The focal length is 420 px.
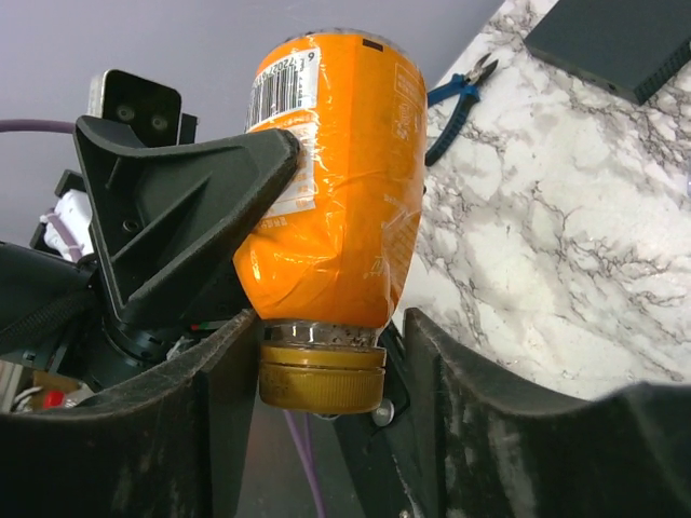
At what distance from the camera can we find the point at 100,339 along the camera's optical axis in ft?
0.733

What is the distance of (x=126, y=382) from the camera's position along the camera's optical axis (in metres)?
0.084

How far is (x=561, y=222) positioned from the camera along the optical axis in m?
0.396

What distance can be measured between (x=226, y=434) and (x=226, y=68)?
1.760 ft

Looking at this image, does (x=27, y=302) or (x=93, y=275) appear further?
(x=93, y=275)

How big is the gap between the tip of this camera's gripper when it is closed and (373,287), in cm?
3.2

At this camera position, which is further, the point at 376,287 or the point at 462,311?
the point at 462,311

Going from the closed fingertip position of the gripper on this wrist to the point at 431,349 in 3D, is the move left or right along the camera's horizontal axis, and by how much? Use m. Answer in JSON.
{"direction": "right", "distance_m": 0.026}

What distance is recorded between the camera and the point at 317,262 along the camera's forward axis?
0.386ft

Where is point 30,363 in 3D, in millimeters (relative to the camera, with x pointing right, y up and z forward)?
(-162, -52, 213)

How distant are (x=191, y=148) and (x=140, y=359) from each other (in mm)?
126

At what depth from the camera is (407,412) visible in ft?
1.457

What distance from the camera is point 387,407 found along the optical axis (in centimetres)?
45.8

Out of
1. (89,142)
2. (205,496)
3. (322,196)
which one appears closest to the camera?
(205,496)

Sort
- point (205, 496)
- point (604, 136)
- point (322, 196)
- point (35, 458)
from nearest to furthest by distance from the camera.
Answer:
point (35, 458) → point (205, 496) → point (322, 196) → point (604, 136)

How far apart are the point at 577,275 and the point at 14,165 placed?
25.67 inches

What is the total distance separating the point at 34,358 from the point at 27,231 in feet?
1.553

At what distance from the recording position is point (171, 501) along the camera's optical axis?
74mm

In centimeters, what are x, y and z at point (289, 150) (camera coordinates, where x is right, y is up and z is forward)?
(-1.7, 3.1, 11.9)

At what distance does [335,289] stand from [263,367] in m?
0.034

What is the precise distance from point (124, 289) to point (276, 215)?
0.063 meters

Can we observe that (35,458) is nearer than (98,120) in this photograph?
Yes

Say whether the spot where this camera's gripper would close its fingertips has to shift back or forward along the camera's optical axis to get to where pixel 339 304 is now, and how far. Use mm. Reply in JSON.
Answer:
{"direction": "back", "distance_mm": 29}

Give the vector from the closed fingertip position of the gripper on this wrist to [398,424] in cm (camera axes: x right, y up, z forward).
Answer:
(5.9, -15.3, 29.8)

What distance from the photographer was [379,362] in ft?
0.433

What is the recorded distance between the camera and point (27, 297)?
0.665ft

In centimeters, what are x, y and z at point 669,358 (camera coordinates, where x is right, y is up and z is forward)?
(23.2, -7.0, 30.2)
